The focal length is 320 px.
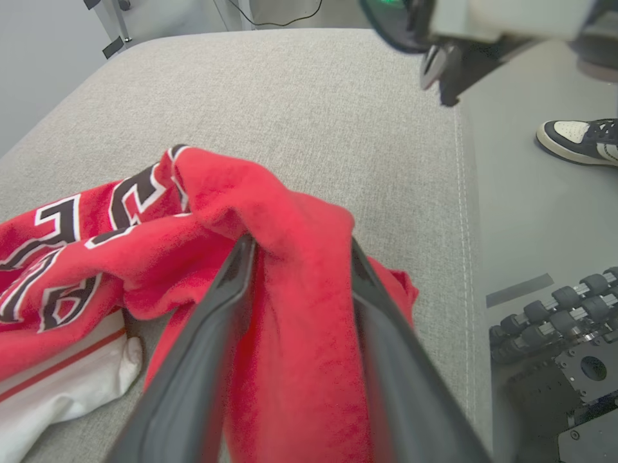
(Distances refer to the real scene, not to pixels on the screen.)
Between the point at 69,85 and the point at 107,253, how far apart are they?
0.64 meters

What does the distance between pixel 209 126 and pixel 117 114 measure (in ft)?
0.39

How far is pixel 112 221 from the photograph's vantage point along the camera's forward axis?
16.4cm

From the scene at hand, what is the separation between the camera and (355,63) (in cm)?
37.0

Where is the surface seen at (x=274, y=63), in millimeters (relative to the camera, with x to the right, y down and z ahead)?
(-43, -212, 384)

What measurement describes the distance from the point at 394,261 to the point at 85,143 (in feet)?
1.02

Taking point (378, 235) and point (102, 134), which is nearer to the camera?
point (378, 235)

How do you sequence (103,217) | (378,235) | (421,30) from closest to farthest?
(421,30) → (103,217) → (378,235)

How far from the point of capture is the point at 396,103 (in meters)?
0.32

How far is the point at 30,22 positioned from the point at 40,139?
35.1 centimetres

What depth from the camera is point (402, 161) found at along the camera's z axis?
0.881ft

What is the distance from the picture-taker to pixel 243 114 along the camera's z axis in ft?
1.02

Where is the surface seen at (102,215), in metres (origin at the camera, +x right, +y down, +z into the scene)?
(-0.119, -0.009, 0.170)

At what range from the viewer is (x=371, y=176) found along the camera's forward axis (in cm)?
25.9

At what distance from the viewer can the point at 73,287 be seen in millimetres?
157

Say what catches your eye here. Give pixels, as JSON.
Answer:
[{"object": "garment", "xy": [270, 211]}]

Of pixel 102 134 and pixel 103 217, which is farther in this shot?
pixel 102 134

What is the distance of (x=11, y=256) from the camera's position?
0.17 m
